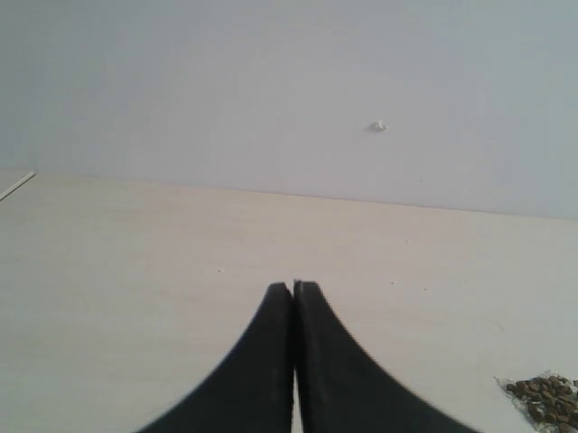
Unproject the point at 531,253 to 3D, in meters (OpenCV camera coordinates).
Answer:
(0.343, 0.080, 0.631)

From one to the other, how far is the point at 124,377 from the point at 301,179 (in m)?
0.426

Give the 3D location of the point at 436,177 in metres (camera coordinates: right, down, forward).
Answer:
(0.240, -0.031, 0.718)

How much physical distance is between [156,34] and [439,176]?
0.477 metres

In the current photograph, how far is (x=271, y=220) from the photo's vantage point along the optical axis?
2.135 feet

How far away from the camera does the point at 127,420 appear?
13.21 inches

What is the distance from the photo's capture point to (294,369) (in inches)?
3.93

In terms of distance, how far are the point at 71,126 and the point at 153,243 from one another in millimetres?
264

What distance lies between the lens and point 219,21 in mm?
611

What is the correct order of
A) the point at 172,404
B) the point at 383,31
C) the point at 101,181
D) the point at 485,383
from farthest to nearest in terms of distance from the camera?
the point at 101,181 → the point at 383,31 → the point at 485,383 → the point at 172,404

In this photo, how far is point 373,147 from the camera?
0.696 meters

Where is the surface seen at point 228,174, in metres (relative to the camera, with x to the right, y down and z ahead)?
(-0.097, -0.036, 0.724)

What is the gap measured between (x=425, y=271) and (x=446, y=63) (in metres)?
0.295

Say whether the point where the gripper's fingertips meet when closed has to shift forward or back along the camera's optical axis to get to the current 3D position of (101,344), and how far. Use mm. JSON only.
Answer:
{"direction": "forward", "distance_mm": 284}

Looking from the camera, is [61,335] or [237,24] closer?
[61,335]

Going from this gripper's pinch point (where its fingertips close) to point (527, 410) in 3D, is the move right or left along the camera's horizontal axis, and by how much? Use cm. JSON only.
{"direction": "right", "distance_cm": 20.0}

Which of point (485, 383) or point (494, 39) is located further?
point (494, 39)

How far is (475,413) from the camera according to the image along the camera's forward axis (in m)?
0.370

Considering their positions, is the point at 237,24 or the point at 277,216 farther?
the point at 277,216

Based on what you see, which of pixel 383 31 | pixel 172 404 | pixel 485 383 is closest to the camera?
pixel 172 404

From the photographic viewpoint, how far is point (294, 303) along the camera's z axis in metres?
0.101

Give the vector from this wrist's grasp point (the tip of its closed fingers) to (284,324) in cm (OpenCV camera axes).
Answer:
(-0.2, -0.5, -2.7)

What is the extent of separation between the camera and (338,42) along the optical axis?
2.039 feet

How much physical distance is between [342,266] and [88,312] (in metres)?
0.290

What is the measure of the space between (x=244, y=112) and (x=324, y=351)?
61.6 cm

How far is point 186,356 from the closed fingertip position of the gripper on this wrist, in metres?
0.313

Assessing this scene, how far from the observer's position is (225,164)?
2.347 ft
